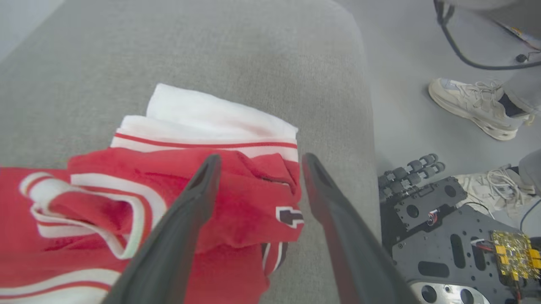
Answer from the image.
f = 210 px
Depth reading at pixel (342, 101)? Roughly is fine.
0.25 metres.
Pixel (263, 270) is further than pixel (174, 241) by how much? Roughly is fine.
0.06 metres.
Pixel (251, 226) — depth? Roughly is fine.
0.12 metres.
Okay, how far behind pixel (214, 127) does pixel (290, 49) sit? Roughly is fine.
0.10 metres.
